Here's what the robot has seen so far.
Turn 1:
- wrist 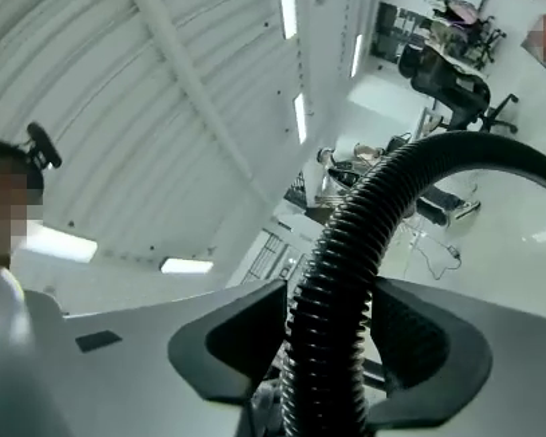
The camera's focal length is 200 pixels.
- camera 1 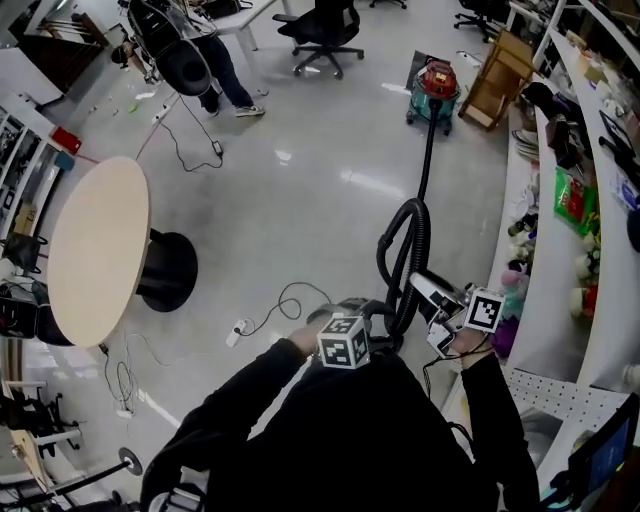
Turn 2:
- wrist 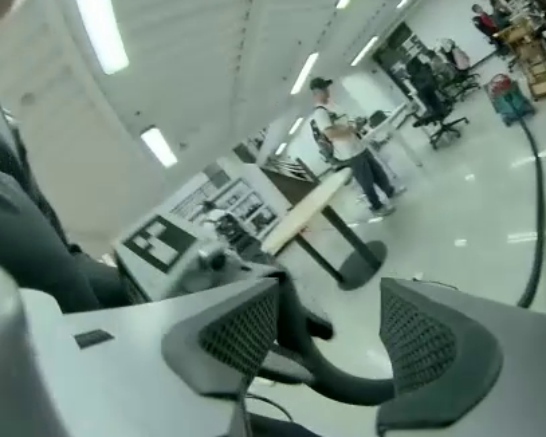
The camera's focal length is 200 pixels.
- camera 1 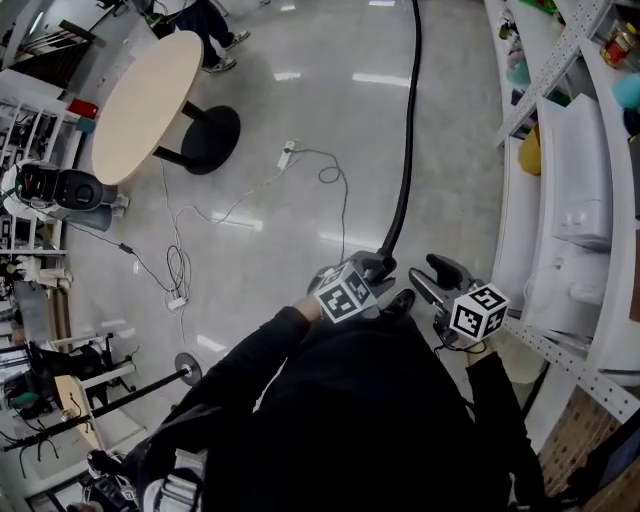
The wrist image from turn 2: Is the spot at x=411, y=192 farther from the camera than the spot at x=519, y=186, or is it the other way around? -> The spot at x=411, y=192
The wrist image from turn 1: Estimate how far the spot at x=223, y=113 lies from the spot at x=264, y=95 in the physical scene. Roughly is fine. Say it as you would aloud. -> Eighty-seven centimetres
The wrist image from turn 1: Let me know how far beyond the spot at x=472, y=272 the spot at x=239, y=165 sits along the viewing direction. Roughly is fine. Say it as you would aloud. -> Two hundred twenty-three centimetres
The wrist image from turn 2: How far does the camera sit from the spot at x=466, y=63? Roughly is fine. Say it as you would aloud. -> One hundred ninety-one centimetres
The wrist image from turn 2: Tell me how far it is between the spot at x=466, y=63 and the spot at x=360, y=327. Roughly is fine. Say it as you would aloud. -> Four hundred sixty centimetres
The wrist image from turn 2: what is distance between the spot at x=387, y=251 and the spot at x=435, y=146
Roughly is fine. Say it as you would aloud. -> One hundred ninety-one centimetres
